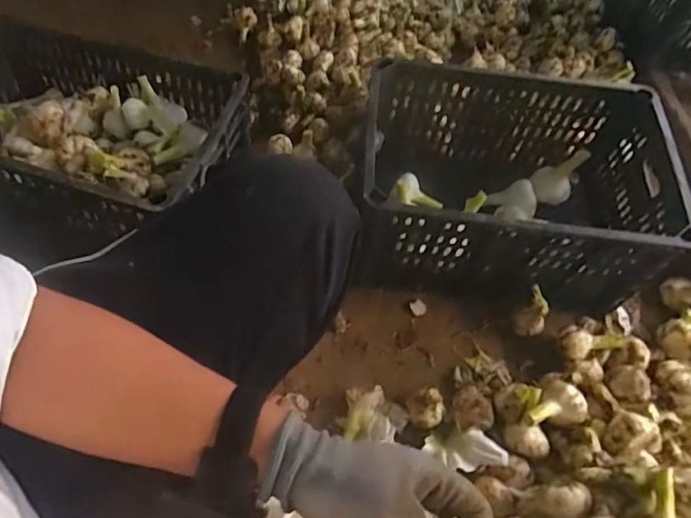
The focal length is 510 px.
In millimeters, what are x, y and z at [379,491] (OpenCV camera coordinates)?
(19, 131, 291)

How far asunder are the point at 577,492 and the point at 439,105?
2.040 ft

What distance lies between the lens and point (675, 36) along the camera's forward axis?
1.074 m

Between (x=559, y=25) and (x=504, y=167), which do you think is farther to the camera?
(x=559, y=25)

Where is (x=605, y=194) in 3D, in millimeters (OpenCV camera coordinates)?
(461, -114, 939)

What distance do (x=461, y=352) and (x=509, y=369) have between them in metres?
0.076

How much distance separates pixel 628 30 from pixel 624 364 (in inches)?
31.05

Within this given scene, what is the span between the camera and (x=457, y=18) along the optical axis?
129.5 cm

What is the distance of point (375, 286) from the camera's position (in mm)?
861

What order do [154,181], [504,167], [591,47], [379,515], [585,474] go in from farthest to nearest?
1. [591,47]
2. [504,167]
3. [154,181]
4. [585,474]
5. [379,515]

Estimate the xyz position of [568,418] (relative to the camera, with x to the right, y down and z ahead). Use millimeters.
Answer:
(306, 220, 727)

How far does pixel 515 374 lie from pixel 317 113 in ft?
2.083

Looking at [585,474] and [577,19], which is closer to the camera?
[585,474]

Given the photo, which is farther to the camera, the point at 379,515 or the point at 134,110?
the point at 134,110

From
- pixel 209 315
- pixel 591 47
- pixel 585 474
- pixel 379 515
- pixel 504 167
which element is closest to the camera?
pixel 379 515

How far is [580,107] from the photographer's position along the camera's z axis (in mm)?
881

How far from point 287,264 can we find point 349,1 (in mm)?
1201

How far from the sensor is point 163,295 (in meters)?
0.378

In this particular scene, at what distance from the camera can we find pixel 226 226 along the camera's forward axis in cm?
37.7

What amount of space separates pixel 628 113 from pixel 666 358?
400mm

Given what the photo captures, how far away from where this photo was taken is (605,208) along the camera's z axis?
92.1 cm

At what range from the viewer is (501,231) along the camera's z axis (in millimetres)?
709

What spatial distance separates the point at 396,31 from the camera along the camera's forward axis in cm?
127.0
